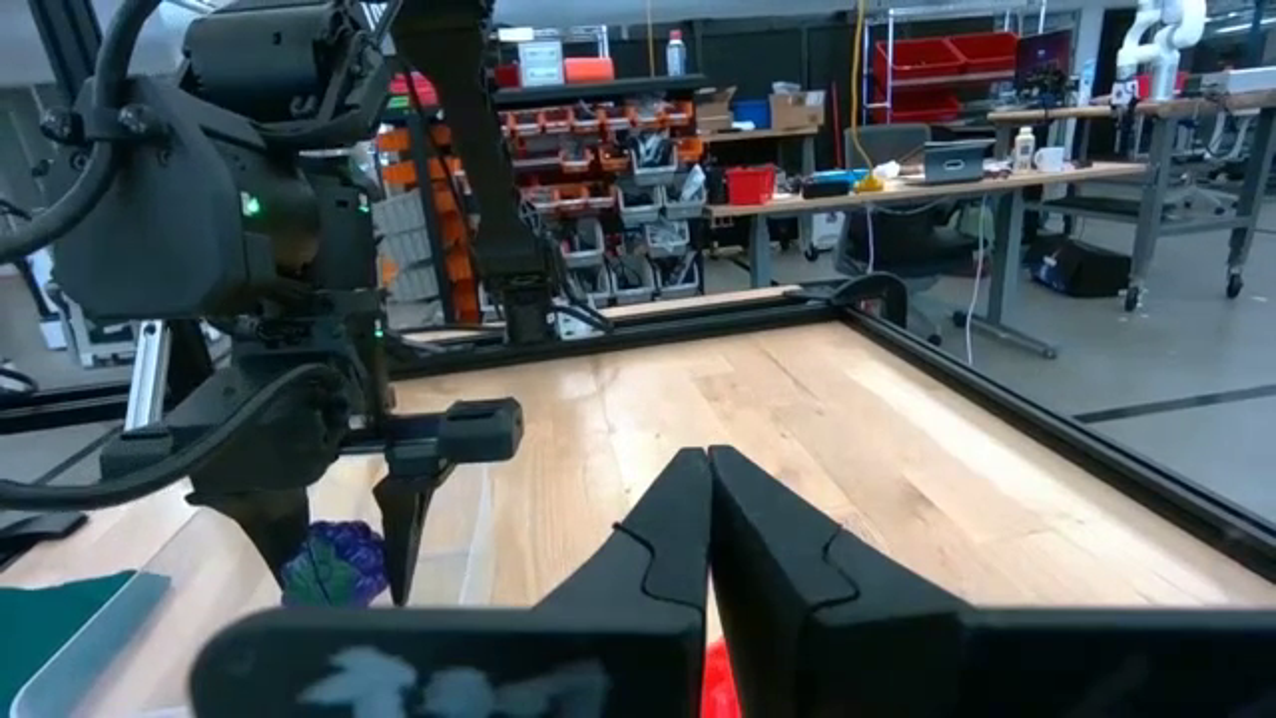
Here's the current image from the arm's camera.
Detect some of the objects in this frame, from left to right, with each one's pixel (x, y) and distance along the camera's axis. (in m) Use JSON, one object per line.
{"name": "clear plastic container", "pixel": [136, 655], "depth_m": 0.338}
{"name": "blue bin", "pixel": [756, 112], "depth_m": 3.621}
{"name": "cardboard box", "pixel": [804, 108], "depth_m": 3.571}
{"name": "black office chair", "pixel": [916, 244], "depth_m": 2.849}
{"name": "white bottle", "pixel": [1025, 138], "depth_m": 2.607}
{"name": "white mug", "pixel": [1045, 158], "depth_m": 2.560}

